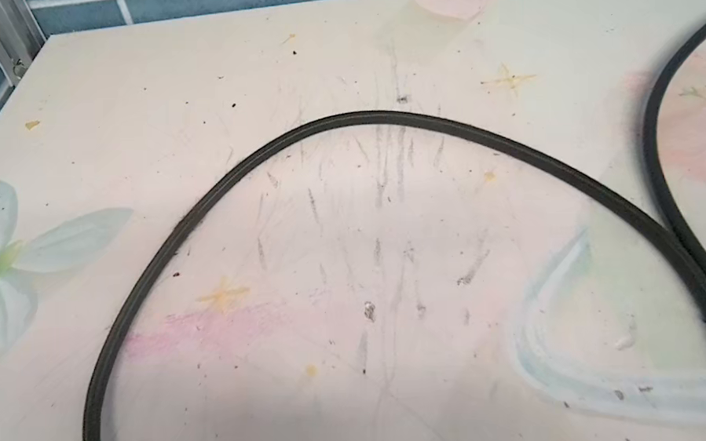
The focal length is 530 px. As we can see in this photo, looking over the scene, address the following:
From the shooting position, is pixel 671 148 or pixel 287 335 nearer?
pixel 287 335

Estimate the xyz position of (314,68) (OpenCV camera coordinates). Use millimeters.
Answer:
(-27, -89, 331)

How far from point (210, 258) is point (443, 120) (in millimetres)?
137

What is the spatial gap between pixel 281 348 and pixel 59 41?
1.034 feet

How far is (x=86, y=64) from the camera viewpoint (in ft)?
1.18

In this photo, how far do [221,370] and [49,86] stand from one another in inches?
10.02

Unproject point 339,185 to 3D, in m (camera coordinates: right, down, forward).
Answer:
(-0.009, -0.016, 0.266)

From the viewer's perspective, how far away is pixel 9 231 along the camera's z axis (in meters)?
0.27

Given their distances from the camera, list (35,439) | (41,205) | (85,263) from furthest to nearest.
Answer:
(41,205) > (85,263) > (35,439)

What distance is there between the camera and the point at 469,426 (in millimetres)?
191

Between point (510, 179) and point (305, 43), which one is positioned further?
point (305, 43)

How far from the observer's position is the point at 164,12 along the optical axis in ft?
1.38

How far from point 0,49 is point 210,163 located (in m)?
0.27

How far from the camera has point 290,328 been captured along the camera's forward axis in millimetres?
217

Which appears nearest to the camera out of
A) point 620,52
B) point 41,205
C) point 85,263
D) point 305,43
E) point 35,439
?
point 35,439

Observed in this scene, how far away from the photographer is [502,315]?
0.22 meters

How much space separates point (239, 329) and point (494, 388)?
0.10m

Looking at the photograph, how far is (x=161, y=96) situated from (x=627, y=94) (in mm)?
270

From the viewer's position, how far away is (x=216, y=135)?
29.8 centimetres

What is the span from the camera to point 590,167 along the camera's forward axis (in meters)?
0.26

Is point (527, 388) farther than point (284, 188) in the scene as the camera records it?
No

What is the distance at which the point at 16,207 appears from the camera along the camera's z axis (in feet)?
0.91

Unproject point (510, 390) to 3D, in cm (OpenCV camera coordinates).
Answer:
(5.5, 5.7, 19.8)
